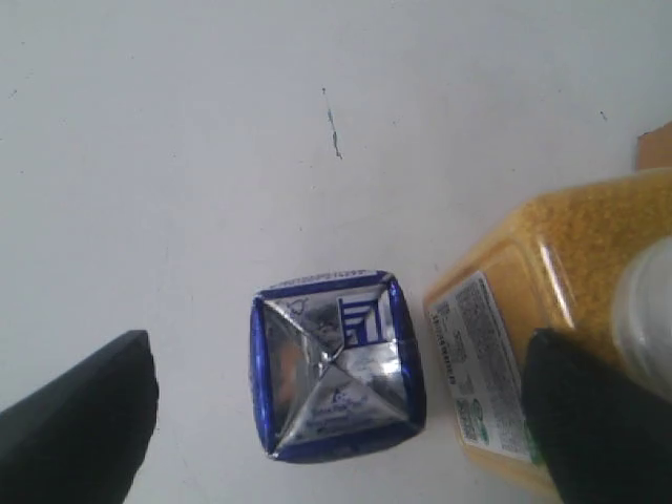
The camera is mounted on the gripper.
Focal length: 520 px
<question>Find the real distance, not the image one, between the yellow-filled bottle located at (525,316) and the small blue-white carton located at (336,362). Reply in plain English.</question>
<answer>Taking depth into account, the yellow-filled bottle located at (525,316) and the small blue-white carton located at (336,362) are 0.05 m apart.</answer>
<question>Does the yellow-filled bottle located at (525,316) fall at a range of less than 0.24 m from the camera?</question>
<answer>yes</answer>
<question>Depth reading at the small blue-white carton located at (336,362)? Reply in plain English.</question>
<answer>Looking through the camera, the small blue-white carton located at (336,362) is about 0.15 m away.</answer>
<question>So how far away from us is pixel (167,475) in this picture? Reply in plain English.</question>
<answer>In this image, the depth of pixel (167,475) is roughly 0.23 m.</answer>
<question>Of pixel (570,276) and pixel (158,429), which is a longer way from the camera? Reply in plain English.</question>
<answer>Of pixel (570,276) and pixel (158,429), the one with the larger depth is pixel (158,429).</answer>
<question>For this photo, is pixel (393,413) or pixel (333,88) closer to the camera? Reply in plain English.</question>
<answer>The nearer to the camera, of pixel (393,413) and pixel (333,88), is pixel (393,413).</answer>
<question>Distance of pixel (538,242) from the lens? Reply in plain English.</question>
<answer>Seen from the camera, pixel (538,242) lies at a depth of 0.12 m.</answer>
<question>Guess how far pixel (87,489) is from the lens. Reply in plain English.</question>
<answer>The photo places pixel (87,489) at a depth of 0.09 m.</answer>
